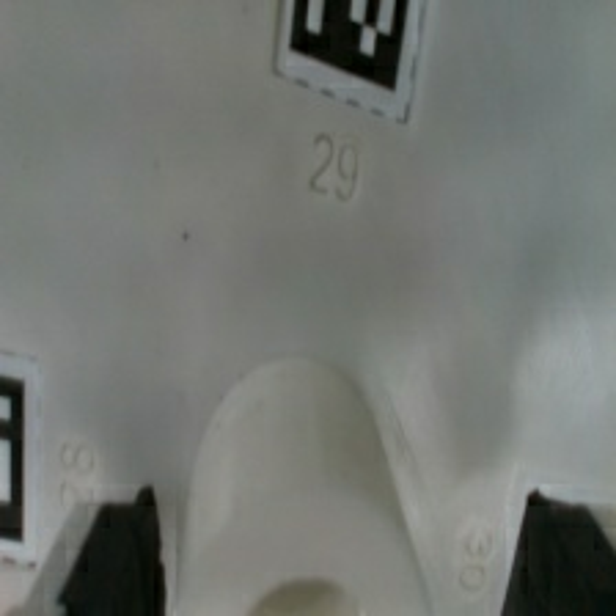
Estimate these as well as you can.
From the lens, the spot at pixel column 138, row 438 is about 0.092 m away.
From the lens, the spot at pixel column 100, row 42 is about 0.079 m away.
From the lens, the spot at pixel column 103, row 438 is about 0.091 m away.
